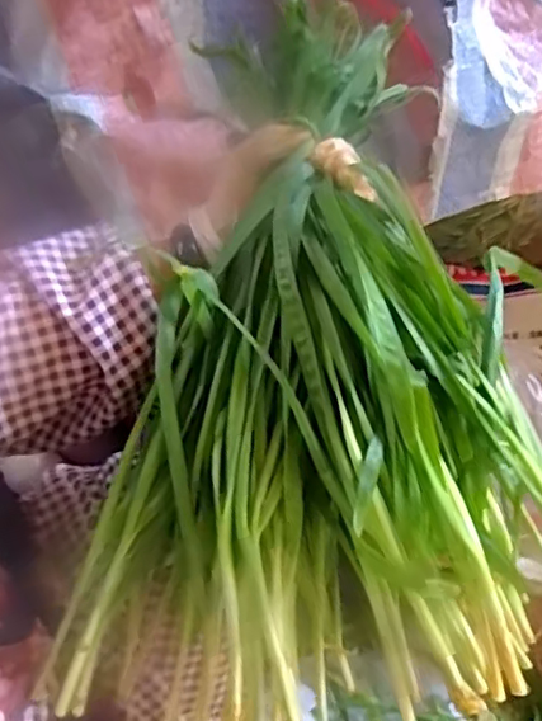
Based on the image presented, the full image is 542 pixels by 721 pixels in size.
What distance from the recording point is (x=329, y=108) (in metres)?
0.477

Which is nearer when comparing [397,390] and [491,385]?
[397,390]

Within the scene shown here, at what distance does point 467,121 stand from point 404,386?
444mm

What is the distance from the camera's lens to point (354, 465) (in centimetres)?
34.4

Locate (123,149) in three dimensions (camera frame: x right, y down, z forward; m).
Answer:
(-0.118, -0.171, 0.647)

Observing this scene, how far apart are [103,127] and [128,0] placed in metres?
0.127

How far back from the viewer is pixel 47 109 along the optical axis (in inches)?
24.99

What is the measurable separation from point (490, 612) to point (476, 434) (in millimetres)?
93

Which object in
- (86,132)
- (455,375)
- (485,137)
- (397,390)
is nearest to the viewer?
(397,390)

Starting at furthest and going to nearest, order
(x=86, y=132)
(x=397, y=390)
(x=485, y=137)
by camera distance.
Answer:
(x=485, y=137)
(x=86, y=132)
(x=397, y=390)

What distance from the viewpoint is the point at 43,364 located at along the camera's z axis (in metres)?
0.443

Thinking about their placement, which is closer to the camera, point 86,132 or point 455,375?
point 455,375

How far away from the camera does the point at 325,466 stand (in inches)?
13.94

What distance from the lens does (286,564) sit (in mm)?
360

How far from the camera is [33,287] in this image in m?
0.442

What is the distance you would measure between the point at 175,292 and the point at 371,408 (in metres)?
0.126

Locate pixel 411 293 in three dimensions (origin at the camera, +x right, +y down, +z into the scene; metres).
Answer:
(0.077, -0.035, 0.396)

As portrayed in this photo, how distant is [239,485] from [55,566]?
6.73 inches

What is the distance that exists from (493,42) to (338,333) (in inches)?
19.54

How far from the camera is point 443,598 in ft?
1.093

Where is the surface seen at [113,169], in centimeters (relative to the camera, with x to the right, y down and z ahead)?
(-12.7, -15.5, 65.0)

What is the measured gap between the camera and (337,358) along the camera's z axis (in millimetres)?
377
